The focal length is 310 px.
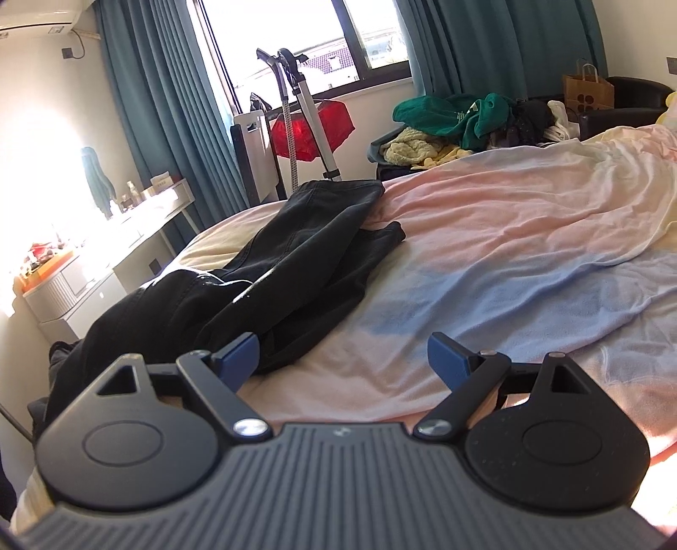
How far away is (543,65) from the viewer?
1.261 m

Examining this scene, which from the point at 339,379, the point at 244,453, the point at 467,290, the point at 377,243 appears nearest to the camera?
the point at 244,453

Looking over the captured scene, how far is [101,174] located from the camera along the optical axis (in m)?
1.431

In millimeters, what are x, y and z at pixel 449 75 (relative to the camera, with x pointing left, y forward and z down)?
(-555, 1398, -994)

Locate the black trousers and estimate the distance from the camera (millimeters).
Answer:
(296, 258), 384 millimeters

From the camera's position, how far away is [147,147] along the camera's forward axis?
173.9 cm

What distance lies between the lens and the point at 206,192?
1862mm

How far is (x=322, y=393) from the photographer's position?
0.278 metres

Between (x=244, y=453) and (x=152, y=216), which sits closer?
(x=244, y=453)

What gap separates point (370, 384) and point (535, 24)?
199.4 cm

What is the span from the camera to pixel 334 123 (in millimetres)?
1336

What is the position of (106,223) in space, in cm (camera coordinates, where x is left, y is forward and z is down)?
(126.9, 132.9, -21.0)

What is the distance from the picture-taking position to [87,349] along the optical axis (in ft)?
0.783

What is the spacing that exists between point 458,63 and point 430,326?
1605mm

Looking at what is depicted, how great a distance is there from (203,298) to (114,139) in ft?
6.782

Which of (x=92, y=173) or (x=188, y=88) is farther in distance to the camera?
(x=188, y=88)

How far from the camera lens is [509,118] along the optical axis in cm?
112.4

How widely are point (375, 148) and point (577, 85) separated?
1175mm
